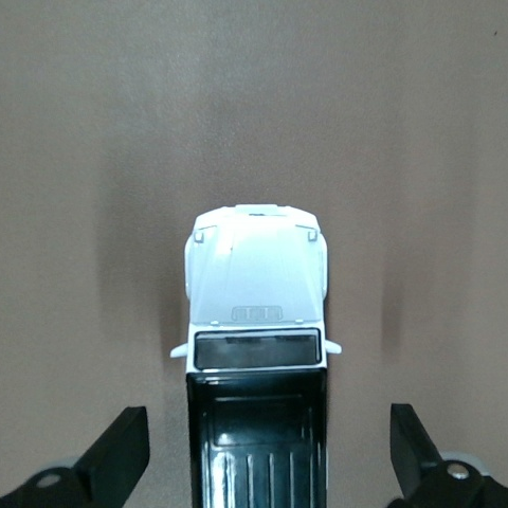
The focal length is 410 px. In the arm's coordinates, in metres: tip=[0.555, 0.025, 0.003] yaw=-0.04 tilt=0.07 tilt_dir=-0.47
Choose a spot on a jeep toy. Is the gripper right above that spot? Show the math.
Jeep toy: pixel (258, 348)
Going straight down, the gripper lands at: (271, 413)
Offset right in the image ≈ -0.002 m
Offset up in the image ≈ 0.037 m
Image right, in the arm's axes = (cos(yaw), sin(yaw)) = (cos(-0.04), sin(-0.04)) = (0.999, -0.040)
Image up, in the arm's axes = (-sin(yaw), cos(yaw)) = (0.040, 0.999)
Move = offset right · image right + offset up · image up = -0.002 · (0.999, -0.040) + 0.037 · (0.040, 0.999) = (-0.001, 0.037) m
Target = tip + move = (0.555, 0.025) + (-0.001, 0.037) = (0.554, 0.062) m
Length of the move = √((-0.001)² + 0.037²) = 0.037 m
Lined up (within 0.02 m)? 0.037 ≥ 0.02, so no
